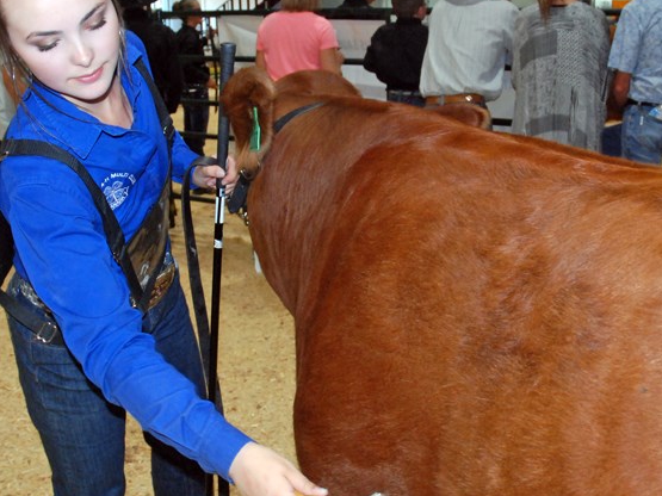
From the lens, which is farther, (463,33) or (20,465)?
(463,33)

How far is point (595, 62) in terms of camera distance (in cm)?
386

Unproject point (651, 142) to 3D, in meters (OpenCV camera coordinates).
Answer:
(1.51, -0.50, 3.86)

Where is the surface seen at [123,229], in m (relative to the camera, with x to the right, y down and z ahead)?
(-0.42, -0.04, 1.68)

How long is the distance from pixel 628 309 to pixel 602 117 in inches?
119

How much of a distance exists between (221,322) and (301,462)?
2.90m

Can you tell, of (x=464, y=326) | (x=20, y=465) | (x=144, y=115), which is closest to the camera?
(x=464, y=326)

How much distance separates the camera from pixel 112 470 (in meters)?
1.76

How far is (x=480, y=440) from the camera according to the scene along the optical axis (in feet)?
4.00

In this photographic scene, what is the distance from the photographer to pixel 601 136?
4.01m

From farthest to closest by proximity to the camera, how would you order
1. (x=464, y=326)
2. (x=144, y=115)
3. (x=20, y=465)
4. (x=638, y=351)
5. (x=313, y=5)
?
1. (x=313, y=5)
2. (x=20, y=465)
3. (x=144, y=115)
4. (x=464, y=326)
5. (x=638, y=351)

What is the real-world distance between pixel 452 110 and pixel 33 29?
109cm

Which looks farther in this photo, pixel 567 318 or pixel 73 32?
pixel 73 32

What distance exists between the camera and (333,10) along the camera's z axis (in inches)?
219

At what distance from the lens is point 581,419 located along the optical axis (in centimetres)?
109

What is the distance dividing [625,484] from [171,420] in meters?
0.62

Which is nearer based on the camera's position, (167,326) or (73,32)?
(73,32)

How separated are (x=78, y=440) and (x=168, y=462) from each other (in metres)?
0.37

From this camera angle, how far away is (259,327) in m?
4.36

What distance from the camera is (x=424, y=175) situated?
1.55m

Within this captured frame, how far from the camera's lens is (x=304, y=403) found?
1.59 meters

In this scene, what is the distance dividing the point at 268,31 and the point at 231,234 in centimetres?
155

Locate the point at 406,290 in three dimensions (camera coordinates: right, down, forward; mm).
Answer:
(128, 72, 1404)
